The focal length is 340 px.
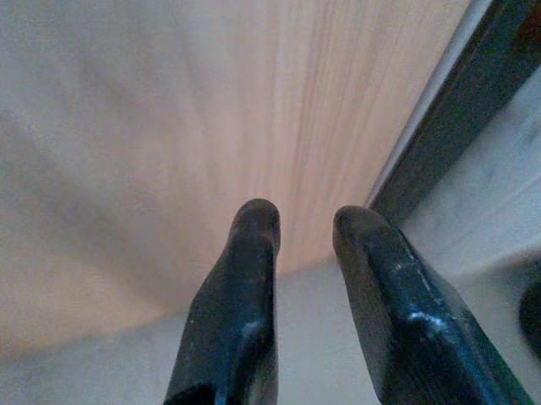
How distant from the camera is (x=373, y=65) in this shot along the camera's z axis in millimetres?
253

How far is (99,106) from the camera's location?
0.206 m

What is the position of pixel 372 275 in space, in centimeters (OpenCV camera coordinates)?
(2.0, 1.6, 6.6)

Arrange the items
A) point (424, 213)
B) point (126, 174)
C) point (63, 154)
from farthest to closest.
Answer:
point (424, 213) → point (126, 174) → point (63, 154)

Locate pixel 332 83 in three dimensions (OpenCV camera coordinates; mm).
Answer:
(48, -85, 257)

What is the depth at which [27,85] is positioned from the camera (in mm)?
180

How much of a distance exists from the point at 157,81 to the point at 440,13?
0.642ft

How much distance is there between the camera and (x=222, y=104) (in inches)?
9.33

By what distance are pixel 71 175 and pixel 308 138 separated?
0.638 ft

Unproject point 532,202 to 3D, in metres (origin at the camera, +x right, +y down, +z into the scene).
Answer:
(0.307, 0.007, 0.391)

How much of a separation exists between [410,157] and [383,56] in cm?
16.8

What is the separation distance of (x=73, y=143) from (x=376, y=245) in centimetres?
22.0

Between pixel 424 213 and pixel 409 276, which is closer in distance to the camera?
pixel 409 276

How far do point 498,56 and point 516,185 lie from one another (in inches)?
7.75

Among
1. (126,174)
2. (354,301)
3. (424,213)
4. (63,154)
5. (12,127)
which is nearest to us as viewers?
(354,301)

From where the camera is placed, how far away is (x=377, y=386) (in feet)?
0.227

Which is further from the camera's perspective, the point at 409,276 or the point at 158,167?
the point at 158,167

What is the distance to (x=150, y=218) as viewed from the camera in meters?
0.338

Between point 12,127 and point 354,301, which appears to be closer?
point 354,301

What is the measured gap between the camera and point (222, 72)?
0.215 metres

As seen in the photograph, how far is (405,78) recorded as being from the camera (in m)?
0.278

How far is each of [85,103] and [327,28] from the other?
0.506ft

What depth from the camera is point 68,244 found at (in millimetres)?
329
